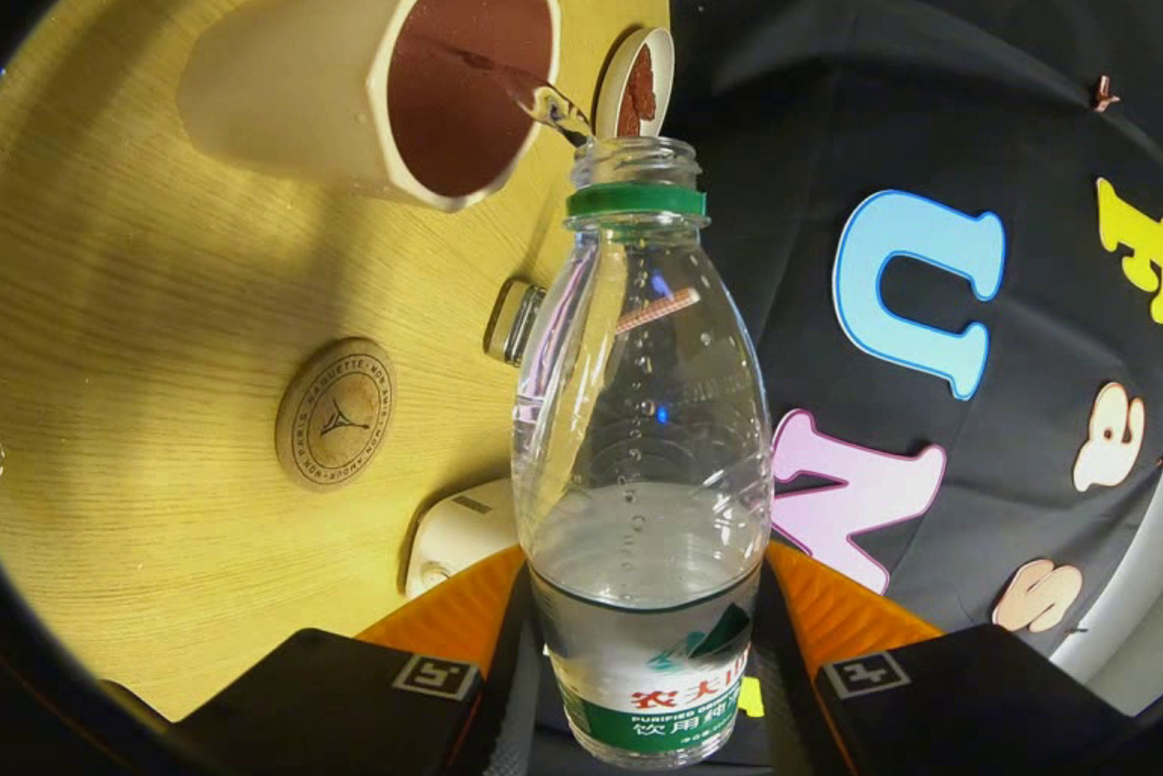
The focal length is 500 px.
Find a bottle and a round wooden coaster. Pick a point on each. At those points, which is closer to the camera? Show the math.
Bottle: pixel (643, 486), depth ≈ 9.4 cm
Round wooden coaster: pixel (333, 413), depth ≈ 22.3 cm
Comparison: 9.4 < 22.3
Answer: bottle
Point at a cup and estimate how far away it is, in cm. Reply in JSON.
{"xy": [327, 93], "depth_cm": 6.7}
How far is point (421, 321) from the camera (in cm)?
29.6
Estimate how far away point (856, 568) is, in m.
0.615
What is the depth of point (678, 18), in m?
0.761
